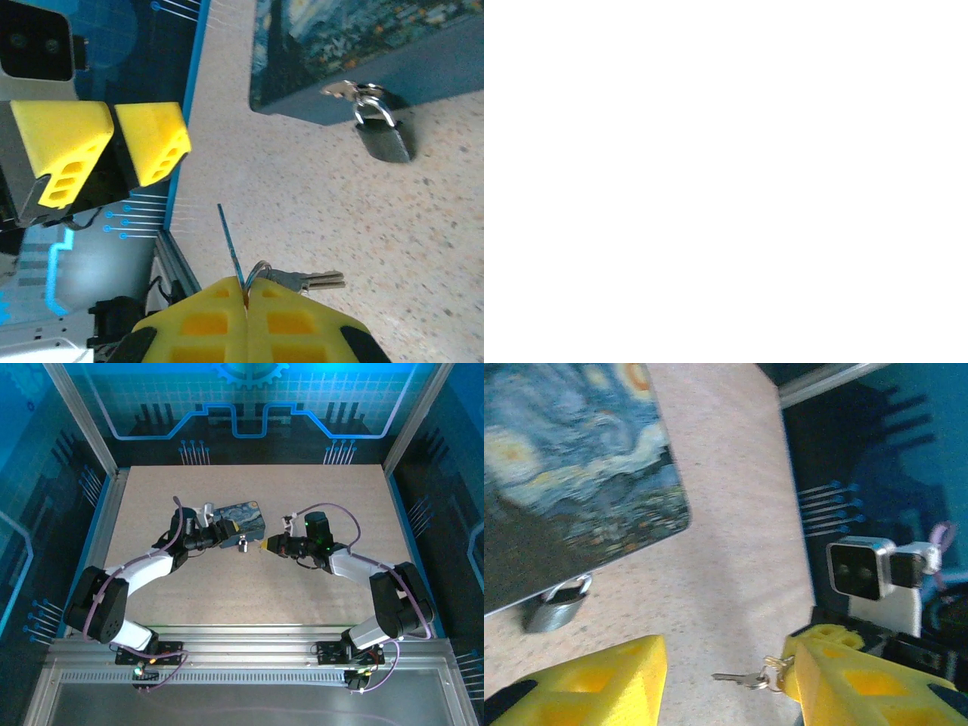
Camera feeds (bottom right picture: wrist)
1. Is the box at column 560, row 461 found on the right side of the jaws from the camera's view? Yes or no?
No
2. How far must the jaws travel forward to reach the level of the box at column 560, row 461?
Approx. 7.6 centimeters
